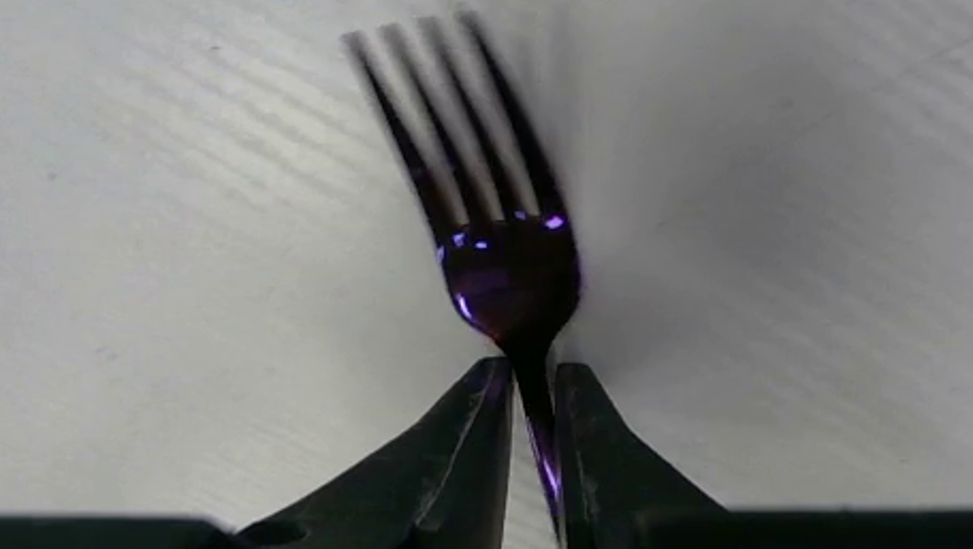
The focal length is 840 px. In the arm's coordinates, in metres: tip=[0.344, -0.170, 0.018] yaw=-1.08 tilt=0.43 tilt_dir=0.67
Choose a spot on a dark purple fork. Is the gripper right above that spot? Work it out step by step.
Dark purple fork: at (508, 251)
Where the gripper would land: (532, 379)
Error right in the picture ≈ -0.003 m
Error up in the picture ≈ 0.026 m
Picture right, in the arm's axes = (cos(yaw), sin(yaw)) = (cos(-1.08), sin(-1.08)) = (0.471, -0.882)
Picture up, in the arm's axes = (-sin(yaw), cos(yaw)) = (0.882, 0.471)
Move = error right × picture right + error up × picture up = -0.003 × (0.471, -0.882) + 0.026 × (0.882, 0.471) = (0.022, 0.015) m
New position = tip + move = (0.344, -0.170) + (0.022, 0.015) = (0.366, -0.155) m
Length of the move = √(0.022² + 0.015²) = 0.027 m
Lined up (within 0.02 m)? 0.027 ≥ 0.02, so no
